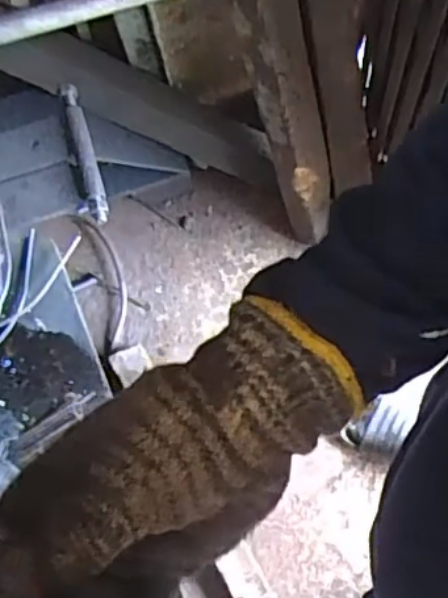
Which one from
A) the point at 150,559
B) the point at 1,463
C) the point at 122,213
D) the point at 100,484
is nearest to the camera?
the point at 100,484

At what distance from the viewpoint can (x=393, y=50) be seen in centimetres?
120.1

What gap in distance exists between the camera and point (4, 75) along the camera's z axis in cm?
113.9

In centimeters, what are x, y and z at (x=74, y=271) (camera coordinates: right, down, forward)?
(-26.9, -4.9, 135.8)

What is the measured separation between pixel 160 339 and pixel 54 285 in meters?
0.41

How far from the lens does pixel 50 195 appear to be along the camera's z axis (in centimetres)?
97.0

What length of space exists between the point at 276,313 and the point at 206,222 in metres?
1.08

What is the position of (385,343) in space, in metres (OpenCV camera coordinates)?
(0.070, 0.019, 0.311)

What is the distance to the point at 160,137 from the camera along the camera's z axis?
4.124ft

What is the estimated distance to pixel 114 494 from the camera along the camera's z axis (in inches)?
10.99

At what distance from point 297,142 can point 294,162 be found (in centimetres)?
4.3

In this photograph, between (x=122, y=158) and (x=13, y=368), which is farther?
(x=122, y=158)

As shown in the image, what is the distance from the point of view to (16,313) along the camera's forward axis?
0.94 metres

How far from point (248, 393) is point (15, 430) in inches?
25.95

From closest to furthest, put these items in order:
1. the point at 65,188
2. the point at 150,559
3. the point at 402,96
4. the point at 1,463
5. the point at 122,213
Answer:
the point at 150,559 → the point at 1,463 → the point at 65,188 → the point at 402,96 → the point at 122,213

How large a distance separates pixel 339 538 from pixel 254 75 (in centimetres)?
76.3

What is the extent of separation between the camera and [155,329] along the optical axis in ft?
4.38

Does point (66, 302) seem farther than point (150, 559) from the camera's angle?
Yes

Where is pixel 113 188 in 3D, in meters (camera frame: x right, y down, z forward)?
(-0.183, -0.184, 1.256)

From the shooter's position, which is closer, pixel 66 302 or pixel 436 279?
pixel 436 279

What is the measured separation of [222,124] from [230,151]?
5.1 centimetres

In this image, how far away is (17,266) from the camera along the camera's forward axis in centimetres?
95.7

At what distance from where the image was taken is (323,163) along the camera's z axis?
1.19 m
